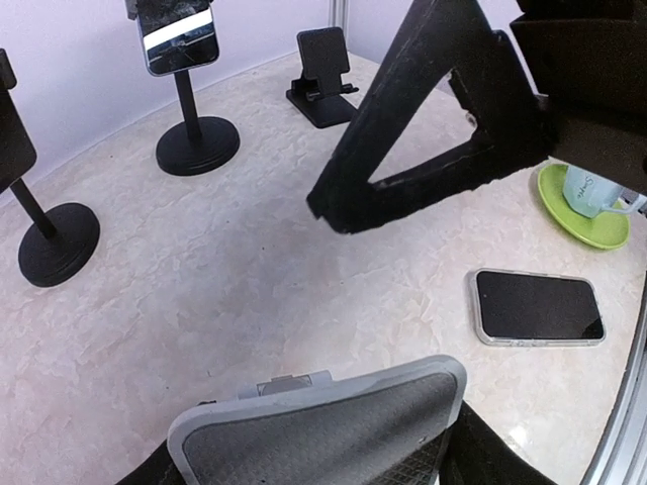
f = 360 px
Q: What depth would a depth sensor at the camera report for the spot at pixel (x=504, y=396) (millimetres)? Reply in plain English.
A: Its depth is about 249 millimeters.
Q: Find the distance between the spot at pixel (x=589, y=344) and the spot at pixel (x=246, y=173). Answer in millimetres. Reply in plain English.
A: It's about 416 millimeters.
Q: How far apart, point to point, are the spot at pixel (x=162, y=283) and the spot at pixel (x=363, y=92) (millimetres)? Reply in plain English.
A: ~419 millimeters
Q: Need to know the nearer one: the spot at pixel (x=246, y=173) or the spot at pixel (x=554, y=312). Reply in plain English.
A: Closer: the spot at pixel (x=554, y=312)
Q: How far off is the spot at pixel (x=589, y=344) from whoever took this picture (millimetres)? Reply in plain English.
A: 270 millimeters, roughly.
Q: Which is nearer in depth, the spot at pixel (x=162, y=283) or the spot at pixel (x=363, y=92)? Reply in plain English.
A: The spot at pixel (x=162, y=283) is closer.
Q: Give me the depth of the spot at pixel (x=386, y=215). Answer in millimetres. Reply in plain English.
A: Roughly 91 millimeters from the viewpoint.
